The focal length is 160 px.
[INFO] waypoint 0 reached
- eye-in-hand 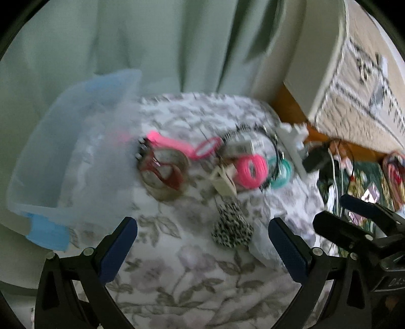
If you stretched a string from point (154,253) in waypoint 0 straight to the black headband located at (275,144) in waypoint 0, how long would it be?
approximately 29.1 cm

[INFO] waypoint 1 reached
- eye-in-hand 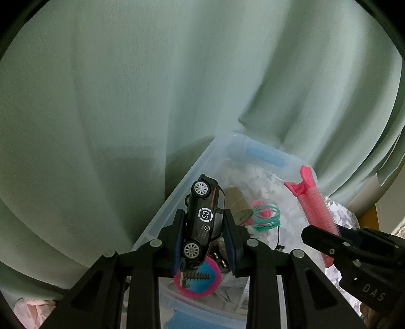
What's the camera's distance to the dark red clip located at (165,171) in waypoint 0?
approximately 24.1 cm

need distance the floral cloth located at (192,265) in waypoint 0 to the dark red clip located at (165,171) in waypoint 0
approximately 16.1 cm

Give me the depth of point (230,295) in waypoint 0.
approximately 18.4 cm

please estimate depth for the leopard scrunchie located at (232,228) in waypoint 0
approximately 22.3 cm

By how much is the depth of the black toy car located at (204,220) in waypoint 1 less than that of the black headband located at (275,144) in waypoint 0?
16.7 cm

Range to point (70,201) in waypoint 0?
approximately 25.0 cm

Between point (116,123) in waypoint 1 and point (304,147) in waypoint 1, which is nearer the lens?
point (116,123) in waypoint 1

